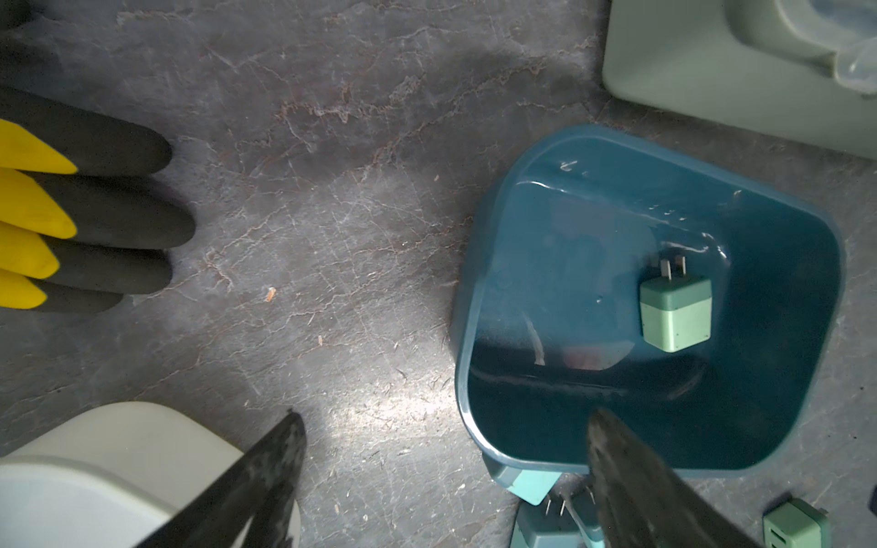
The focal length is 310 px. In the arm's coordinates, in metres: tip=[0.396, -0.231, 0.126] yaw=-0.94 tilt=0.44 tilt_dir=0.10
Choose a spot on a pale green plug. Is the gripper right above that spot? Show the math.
Pale green plug: pixel (674, 297)
Going straight down, the gripper lands at: (403, 333)
Error right in the image ≈ 0.186 m
Error up in the image ≈ 0.020 m
Image right, in the arm's axes = (cos(yaw), sin(yaw)) = (cos(-0.94), sin(-0.94)) = (0.590, -0.808)
Image up, in the arm's axes = (-sin(yaw), cos(yaw)) = (0.808, 0.590)
Move = error right × image right + error up × image up = 0.186 × (0.590, -0.808) + 0.020 × (0.808, 0.590) = (0.126, -0.138) m
New position = tip + move = (0.396, -0.231) + (0.126, -0.138) = (0.522, -0.369) m
Length of the move = √(0.126² + (-0.138)²) = 0.187 m
Lined up (within 0.02 m)? 0.187 ≥ 0.02, so no
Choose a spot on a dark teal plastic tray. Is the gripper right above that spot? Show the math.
Dark teal plastic tray: pixel (601, 204)
Going straight down, the gripper lands at: (403, 333)
Error right in the image ≈ 0.140 m
Error up in the image ≈ 0.081 m
Image right, in the arm's axes = (cos(yaw), sin(yaw)) = (cos(-0.94), sin(-0.94)) = (0.590, -0.808)
Image up, in the arm's axes = (-sin(yaw), cos(yaw)) = (0.808, 0.590)
Move = error right × image right + error up × image up = 0.140 × (0.590, -0.808) + 0.081 × (0.808, 0.590) = (0.148, -0.065) m
New position = tip + move = (0.396, -0.231) + (0.148, -0.065) = (0.544, -0.296) m
Length of the move = √(0.148² + (-0.065)²) = 0.162 m
Lined up (within 0.02 m)? 0.162 ≥ 0.02, so no
